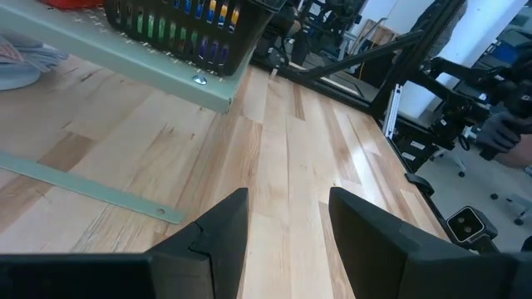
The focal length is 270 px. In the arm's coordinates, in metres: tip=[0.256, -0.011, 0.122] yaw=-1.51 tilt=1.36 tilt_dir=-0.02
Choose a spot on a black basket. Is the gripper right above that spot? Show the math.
Black basket: pixel (208, 37)
Going straight down, the gripper lands: below the picture
Gap right in the picture ≈ -0.062 m
Gap up in the picture ≈ 0.100 m
Picture right, in the arm's axes = (cos(yaw), sin(yaw)) = (cos(-1.51), sin(-1.51)) = (0.061, -0.998)
Picture up, in the arm's axes = (-sin(yaw), cos(yaw)) = (0.998, 0.061)
Move = gap right × picture right + gap up × picture up = -0.062 × (0.061, -0.998) + 0.100 × (0.998, 0.061) = (0.096, 0.068) m
Goal = tip + move = (0.256, -0.011) + (0.096, 0.068) = (0.352, 0.057) m
Distance to move = √(0.096² + 0.068²) = 0.118 m
Lined up (within 0.02 m)? 0.118 ≥ 0.02, so no
